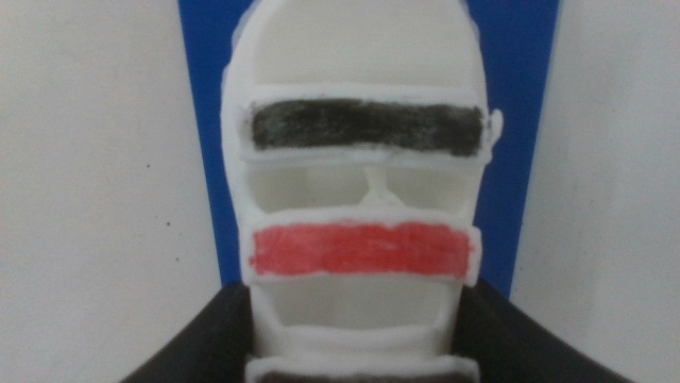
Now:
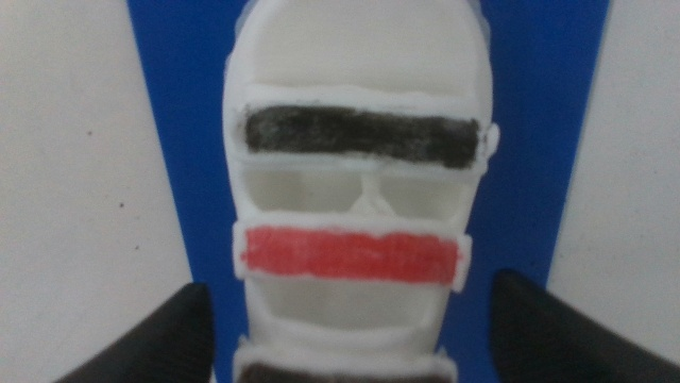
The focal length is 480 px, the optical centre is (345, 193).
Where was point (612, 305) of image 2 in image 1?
[570, 317]
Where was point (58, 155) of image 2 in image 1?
[121, 188]
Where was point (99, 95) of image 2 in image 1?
[159, 141]
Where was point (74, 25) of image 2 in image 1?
[145, 89]
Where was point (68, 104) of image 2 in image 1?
[134, 148]
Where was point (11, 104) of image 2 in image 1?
[87, 148]
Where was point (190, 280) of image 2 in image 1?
[219, 292]
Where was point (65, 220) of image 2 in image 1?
[121, 241]
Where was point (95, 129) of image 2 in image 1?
[153, 168]
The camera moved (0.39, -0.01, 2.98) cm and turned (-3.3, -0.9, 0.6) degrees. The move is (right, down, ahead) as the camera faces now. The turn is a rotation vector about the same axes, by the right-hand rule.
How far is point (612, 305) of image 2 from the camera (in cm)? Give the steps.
Same point in image 1: (570, 317)
Lens distortion: small
With the camera's turn undone = (570, 317) rotated by (3.3, 0.9, -0.6) degrees = (577, 286)
Parallax in x = 577 - 612 = -35 px
Pixels from centre = 577 - 345 = 232 px
Depth = (focal length · move right - pixels from centre · move ahead) / parallax = (480 · 0.39 - 232 · 2.98) / (-35) = (187.2 - 691.36) / (-35) = -504.16 / (-35) = 14.4 cm
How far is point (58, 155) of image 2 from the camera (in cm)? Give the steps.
Same point in image 1: (121, 188)
Lens distortion: small
With the camera's turn undone = (121, 188) rotated by (3.3, 0.9, -0.6) degrees = (129, 163)
Parallax in x = 129 - 58 = 71 px
Pixels from centre = 129 - 345 = -216 px
Depth = (focal length · move right - pixels from centre · move ahead) / parallax = (480 · 0.39 - (-216) · 2.98) / 71 = (187.2 - (-643.68)) / 71 = 830.88 / 71 = 11.7 cm
